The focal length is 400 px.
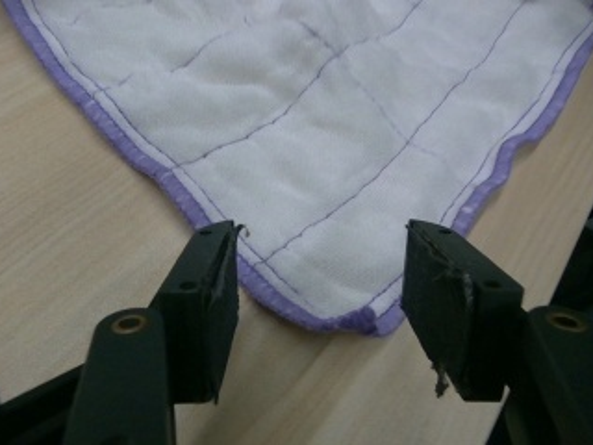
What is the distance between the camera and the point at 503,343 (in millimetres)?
70

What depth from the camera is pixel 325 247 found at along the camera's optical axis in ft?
0.470

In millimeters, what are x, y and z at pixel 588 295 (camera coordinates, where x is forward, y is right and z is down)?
(269, 195, 49)

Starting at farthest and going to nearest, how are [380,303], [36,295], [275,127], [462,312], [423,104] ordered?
[423,104]
[275,127]
[380,303]
[36,295]
[462,312]

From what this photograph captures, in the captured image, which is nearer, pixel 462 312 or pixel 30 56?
pixel 462 312

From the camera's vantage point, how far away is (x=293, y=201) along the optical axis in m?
0.150

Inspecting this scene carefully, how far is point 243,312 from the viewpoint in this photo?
0.416 feet

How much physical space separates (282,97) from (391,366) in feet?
0.379

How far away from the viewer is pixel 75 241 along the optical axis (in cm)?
12.6

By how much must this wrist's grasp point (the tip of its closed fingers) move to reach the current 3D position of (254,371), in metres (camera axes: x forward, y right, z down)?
(0.005, -0.020, 0.037)

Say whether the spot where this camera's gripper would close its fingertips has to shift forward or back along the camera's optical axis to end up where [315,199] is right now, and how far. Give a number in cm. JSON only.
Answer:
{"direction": "forward", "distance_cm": 3.8}

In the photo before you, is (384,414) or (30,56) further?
(30,56)

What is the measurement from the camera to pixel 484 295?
6.9cm

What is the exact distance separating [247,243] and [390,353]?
59 mm

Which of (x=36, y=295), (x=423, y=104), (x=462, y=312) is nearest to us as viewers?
(x=462, y=312)

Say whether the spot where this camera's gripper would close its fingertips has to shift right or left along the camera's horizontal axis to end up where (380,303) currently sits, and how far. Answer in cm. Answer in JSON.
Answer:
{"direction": "right", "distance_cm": 2.1}

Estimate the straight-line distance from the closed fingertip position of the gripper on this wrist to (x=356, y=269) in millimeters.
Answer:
32

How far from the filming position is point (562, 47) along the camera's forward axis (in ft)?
0.786

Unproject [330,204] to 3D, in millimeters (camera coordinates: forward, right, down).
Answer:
(152, 13, -7)

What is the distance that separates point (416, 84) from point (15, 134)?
171mm

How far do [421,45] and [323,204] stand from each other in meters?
0.120

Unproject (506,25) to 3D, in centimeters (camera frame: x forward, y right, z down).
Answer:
(23.8, 12.5, -11.7)

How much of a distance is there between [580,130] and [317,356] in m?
0.184

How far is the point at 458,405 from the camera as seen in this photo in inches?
4.99

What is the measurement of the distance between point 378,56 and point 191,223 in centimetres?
12.9

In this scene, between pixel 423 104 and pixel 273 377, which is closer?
pixel 273 377

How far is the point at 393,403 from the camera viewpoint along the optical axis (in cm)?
12.3
